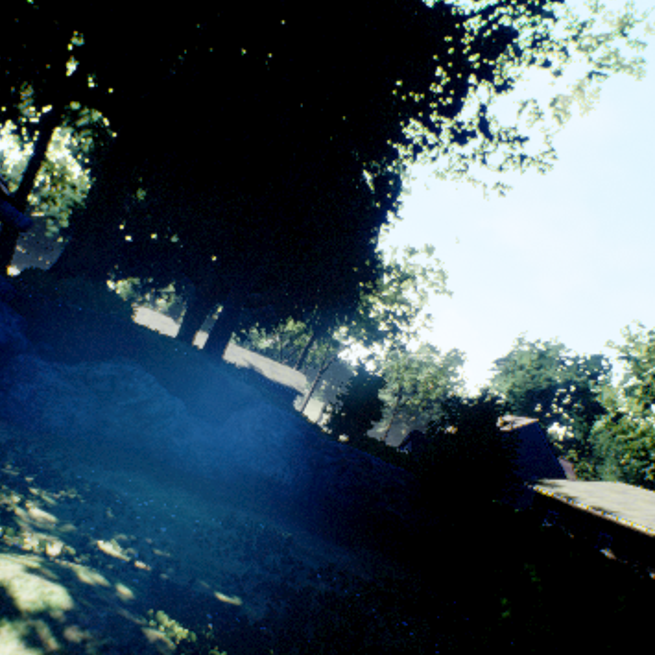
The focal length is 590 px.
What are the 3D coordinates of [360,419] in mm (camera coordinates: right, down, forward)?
(2212, 6724, 42125)

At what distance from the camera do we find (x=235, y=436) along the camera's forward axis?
680 inches

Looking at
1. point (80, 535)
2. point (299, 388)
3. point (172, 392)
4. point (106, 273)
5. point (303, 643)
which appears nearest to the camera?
point (303, 643)

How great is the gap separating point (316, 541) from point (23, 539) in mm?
8234

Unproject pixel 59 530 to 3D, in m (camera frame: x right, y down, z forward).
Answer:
(-3.73, 2.81, 7.78)

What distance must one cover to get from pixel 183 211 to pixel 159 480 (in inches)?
1280

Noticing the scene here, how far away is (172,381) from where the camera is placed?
57.6ft

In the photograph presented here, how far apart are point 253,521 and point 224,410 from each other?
5477mm

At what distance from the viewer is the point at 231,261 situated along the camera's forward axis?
44149 mm

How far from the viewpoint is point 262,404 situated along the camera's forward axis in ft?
59.7

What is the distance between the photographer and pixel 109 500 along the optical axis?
394 inches

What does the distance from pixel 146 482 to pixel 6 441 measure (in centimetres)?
295

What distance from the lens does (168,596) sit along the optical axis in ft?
21.8

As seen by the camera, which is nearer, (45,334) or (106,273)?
(45,334)

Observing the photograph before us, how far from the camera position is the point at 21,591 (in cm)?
494

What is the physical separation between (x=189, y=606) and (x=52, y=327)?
11.4 metres

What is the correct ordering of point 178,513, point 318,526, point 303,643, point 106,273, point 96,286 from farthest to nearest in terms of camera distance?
point 106,273, point 96,286, point 318,526, point 178,513, point 303,643

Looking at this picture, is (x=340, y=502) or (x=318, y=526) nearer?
(x=318, y=526)

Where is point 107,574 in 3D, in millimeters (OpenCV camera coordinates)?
(-2484, 2777, 6296)

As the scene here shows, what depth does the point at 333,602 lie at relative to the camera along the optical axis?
9.34 metres

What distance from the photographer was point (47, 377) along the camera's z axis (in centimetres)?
1430

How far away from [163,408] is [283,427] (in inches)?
155

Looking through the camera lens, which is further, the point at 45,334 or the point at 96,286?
the point at 96,286
